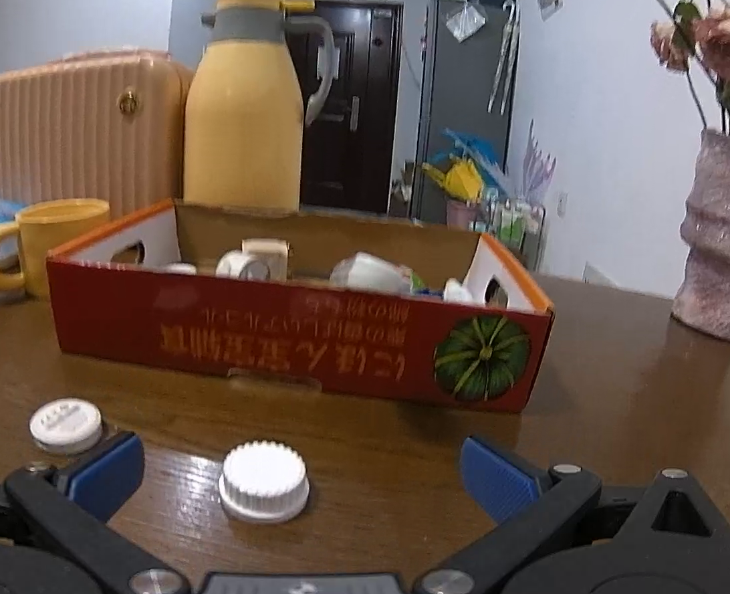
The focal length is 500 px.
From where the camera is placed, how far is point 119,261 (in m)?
0.41

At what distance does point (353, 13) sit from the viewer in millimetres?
4181

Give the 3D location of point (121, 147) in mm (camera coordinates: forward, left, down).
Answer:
(501, 273, -175)

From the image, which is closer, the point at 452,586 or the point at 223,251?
the point at 452,586

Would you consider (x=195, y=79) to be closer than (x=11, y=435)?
No

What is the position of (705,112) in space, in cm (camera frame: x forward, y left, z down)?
(83.5, -74.7, -39.9)

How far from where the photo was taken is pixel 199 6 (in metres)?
2.68

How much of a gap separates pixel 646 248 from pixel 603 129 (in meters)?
0.52

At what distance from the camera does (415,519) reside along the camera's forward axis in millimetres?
209

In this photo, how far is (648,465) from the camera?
25.8cm

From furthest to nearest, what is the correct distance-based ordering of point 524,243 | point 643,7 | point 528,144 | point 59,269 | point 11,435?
point 528,144 → point 524,243 → point 643,7 → point 59,269 → point 11,435

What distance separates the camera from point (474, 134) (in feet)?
9.46

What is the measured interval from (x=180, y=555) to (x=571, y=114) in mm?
1979

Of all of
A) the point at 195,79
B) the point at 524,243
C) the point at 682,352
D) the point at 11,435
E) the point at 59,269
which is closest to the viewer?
the point at 11,435

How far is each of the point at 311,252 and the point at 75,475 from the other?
1.394ft

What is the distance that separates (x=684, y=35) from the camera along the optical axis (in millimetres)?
394

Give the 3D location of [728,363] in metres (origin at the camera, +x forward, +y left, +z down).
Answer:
(0.429, -0.397, 0.064)

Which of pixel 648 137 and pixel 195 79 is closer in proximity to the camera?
pixel 195 79

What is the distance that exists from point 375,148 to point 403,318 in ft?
14.78

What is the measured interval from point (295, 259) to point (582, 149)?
1.48 m

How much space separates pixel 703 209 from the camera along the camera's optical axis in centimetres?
48.5

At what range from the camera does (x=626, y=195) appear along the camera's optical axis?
125.0 cm

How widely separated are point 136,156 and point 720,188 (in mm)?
673
